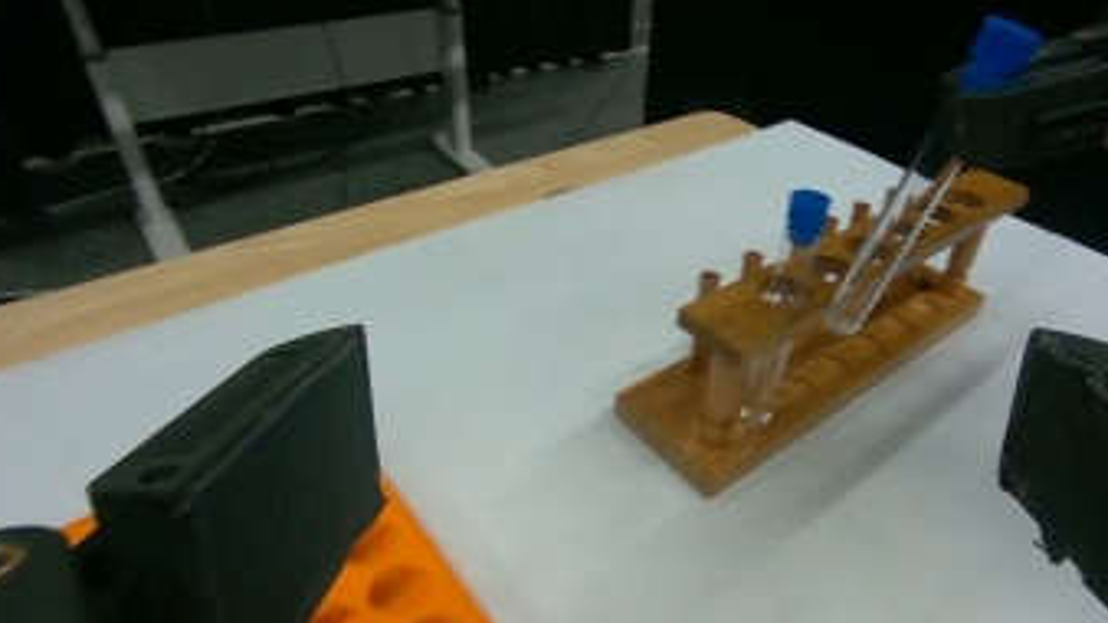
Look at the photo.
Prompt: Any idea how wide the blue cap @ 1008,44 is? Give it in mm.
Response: 14 millimeters

